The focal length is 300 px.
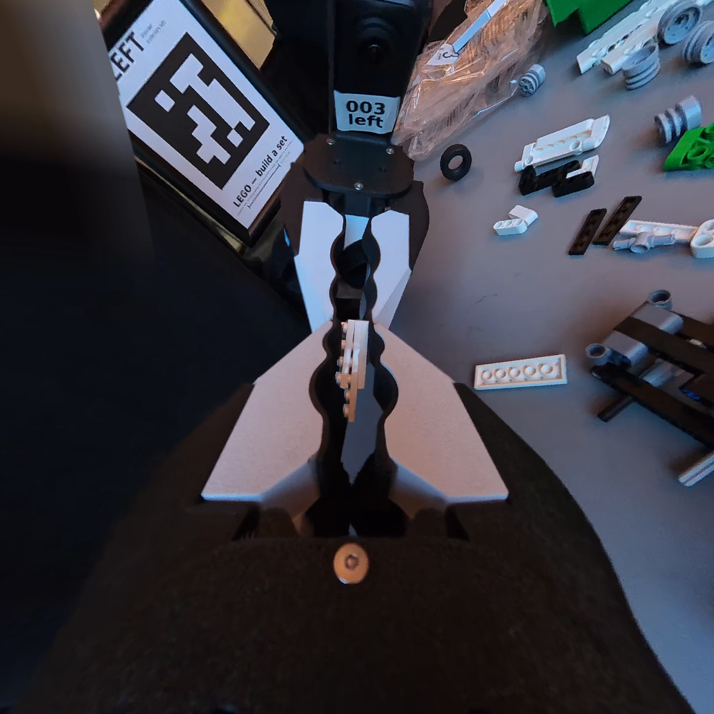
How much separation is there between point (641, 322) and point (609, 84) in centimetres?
23.0

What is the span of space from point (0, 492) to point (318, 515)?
18.8 cm

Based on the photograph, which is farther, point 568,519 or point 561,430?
point 561,430

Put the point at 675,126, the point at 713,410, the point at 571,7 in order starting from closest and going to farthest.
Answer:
1. the point at 713,410
2. the point at 675,126
3. the point at 571,7

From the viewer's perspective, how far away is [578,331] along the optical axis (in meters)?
0.165

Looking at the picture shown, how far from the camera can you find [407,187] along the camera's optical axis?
0.194 m

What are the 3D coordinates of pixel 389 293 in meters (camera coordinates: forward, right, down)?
(0.167, 0.018, -0.035)

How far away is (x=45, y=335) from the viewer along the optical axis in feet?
0.658

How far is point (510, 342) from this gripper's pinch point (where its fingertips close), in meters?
0.106

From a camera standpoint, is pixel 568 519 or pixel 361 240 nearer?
pixel 568 519

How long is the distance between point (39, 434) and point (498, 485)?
265 mm

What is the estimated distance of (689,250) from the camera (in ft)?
0.480

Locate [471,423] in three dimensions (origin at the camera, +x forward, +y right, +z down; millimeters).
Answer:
(81, 31, 18)

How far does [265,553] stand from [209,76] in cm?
67.0

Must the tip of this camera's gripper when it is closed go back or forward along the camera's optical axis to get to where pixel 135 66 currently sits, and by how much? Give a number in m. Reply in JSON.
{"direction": "forward", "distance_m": 0.273}

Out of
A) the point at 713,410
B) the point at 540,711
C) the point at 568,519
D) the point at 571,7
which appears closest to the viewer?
the point at 540,711

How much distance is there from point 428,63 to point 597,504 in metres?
0.485

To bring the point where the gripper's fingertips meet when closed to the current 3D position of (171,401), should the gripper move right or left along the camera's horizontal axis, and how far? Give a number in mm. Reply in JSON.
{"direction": "left", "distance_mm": 148}

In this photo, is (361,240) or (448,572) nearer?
(448,572)

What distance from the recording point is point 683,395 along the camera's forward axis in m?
0.124

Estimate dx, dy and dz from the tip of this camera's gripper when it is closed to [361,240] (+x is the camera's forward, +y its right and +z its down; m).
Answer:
(0.057, 0.004, -0.066)

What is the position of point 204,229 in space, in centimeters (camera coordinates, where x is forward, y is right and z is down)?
(31.7, -16.1, -13.5)

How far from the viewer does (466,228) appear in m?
0.271

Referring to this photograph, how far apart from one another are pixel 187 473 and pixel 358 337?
0.293 ft

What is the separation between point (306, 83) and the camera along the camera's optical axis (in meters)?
0.945

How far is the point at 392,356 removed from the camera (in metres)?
0.108

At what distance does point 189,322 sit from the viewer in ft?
0.873
